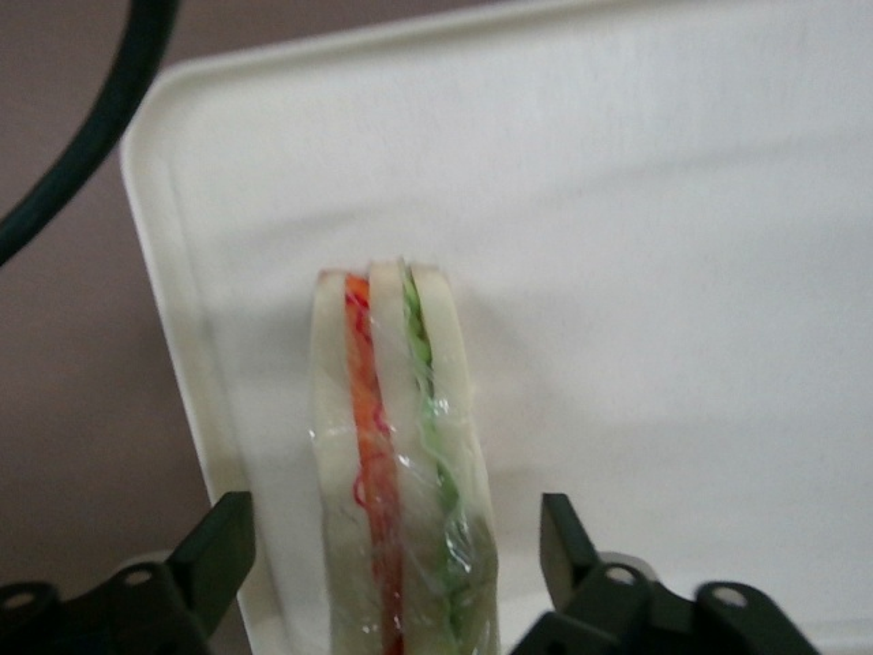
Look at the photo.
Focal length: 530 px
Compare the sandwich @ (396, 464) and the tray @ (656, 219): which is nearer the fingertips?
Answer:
The sandwich, it's closer.
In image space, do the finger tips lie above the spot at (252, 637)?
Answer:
Yes.
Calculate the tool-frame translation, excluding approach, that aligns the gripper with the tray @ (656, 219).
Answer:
Move 8.9 cm right and 8.8 cm up.
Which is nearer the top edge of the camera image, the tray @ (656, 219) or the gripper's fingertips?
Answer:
The tray @ (656, 219) is closer to the top edge than the gripper's fingertips.
